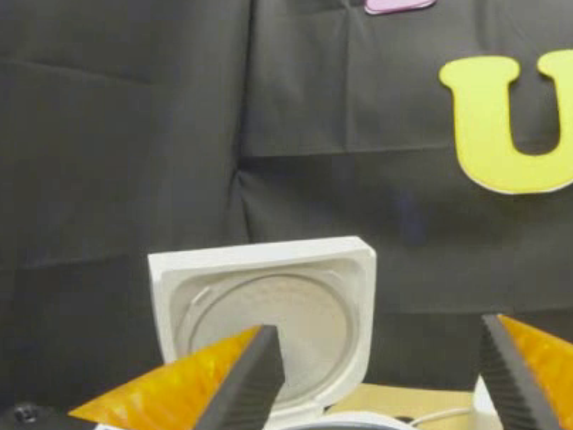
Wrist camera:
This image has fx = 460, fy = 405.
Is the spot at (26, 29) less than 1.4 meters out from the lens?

Yes.

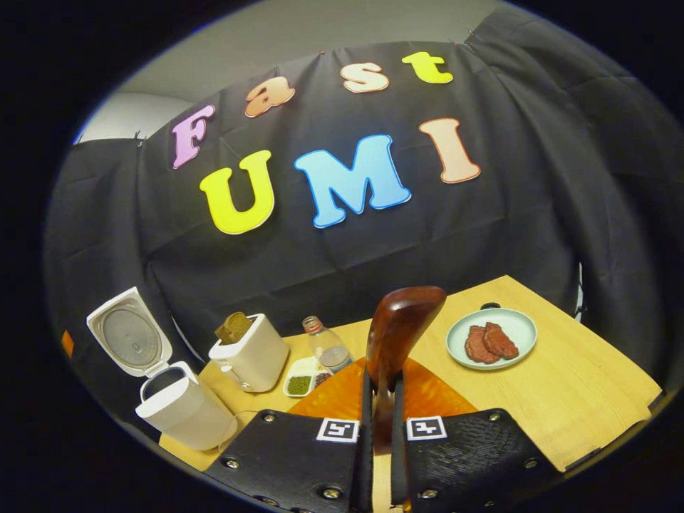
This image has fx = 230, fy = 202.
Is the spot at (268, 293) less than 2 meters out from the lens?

Yes.

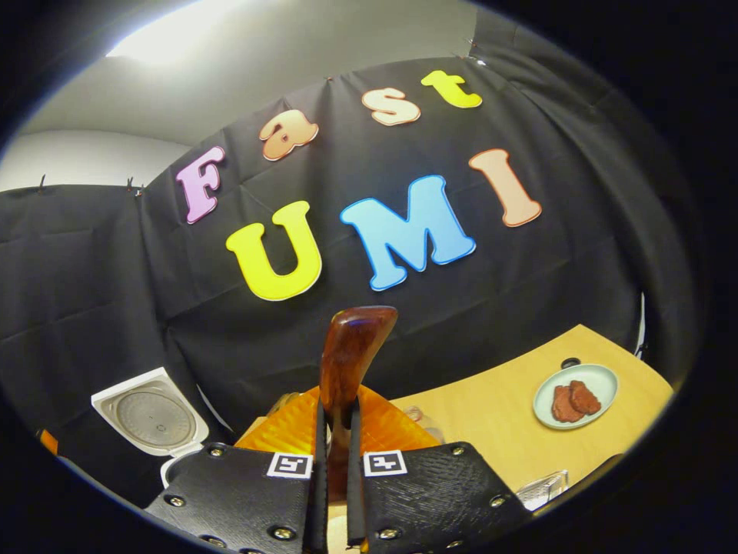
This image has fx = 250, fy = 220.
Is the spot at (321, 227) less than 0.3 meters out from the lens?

No.

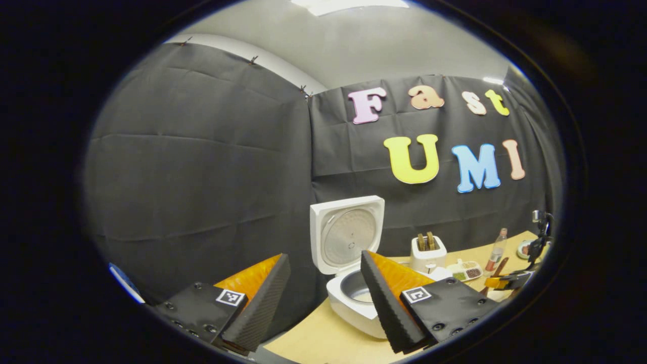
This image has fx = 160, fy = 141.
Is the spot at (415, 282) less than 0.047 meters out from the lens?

No.

